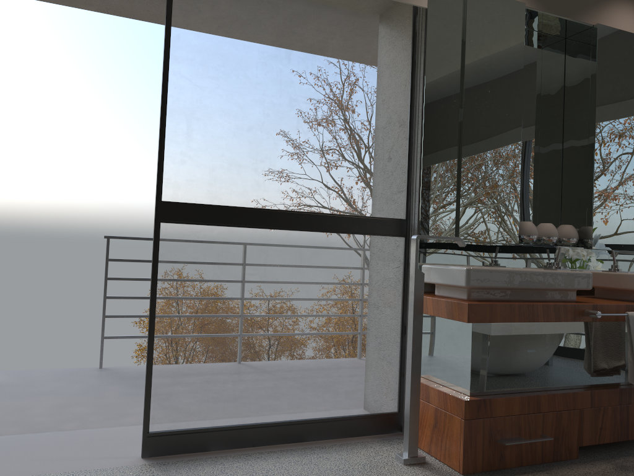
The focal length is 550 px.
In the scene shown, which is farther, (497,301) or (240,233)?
(240,233)

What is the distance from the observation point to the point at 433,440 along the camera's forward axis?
2460mm

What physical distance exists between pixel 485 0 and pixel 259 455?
253cm

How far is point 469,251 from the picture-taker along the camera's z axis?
9.41 feet

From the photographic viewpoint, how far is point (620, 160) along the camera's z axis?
129 inches

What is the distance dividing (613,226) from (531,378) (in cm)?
130

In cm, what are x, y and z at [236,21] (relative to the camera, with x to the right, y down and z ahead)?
(-119, -309, 806)

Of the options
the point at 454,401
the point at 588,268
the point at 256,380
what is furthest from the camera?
the point at 256,380

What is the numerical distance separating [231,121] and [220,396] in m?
3.88

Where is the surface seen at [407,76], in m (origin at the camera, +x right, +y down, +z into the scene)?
(1.21, -2.09, 7.36)

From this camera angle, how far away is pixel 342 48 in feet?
25.8

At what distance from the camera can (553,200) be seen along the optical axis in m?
3.39

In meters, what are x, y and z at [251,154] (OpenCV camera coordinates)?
(-0.58, -0.68, 4.82)

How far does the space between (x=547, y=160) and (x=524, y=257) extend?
2.43ft

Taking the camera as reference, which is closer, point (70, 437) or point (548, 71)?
point (70, 437)

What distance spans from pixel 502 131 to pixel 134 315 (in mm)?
2808

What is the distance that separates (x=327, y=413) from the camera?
6.53 metres

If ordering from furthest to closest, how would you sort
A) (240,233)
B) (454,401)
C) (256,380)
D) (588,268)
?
(256,380) > (240,233) > (588,268) > (454,401)

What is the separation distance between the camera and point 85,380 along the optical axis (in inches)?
140

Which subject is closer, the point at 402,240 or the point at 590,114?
the point at 590,114

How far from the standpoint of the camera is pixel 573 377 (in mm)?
2577

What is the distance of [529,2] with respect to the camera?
3.07 metres

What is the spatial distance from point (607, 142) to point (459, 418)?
1964 mm
